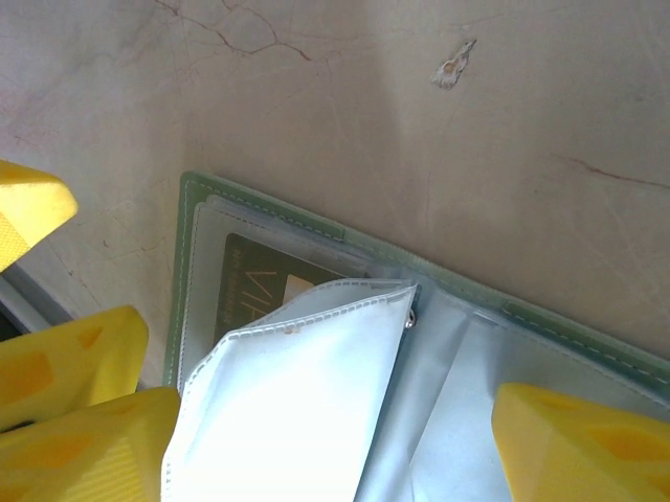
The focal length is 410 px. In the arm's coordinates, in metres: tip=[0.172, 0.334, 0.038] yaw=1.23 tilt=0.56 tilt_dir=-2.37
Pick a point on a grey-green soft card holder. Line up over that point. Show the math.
Grey-green soft card holder: at (475, 339)
Spot straight below the gripper: (355, 387)
Error right in the image ≈ 0.025 m
Error up in the image ≈ 0.012 m
Image right, in the arm's axes = (cos(yaw), sin(yaw)) = (cos(1.23), sin(1.23)) = (0.334, 0.942)
Image up, in the arm's axes = (-sin(yaw), cos(yaw)) = (-0.942, 0.334)
Move = error right × image right + error up × image up = 0.025 × (0.334, 0.942) + 0.012 × (-0.942, 0.334) = (-0.003, 0.028) m
Goal = tip + move = (0.172, 0.334) + (-0.003, 0.028) = (0.169, 0.362) m
Length of the move = √((-0.003)² + 0.028²) = 0.028 m
Lined up before moving (within 0.02 m)? 0.028 ≥ 0.02, so no
